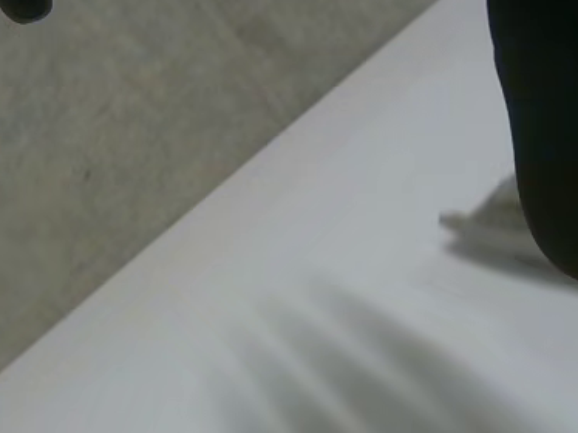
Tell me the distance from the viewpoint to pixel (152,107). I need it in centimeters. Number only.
63.3
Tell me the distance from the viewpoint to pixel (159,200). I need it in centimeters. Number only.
65.4
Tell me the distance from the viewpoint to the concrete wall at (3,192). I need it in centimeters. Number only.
59.4
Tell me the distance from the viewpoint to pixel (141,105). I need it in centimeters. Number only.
62.9
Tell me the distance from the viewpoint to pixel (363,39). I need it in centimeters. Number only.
71.1
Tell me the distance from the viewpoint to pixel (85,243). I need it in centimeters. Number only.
63.3
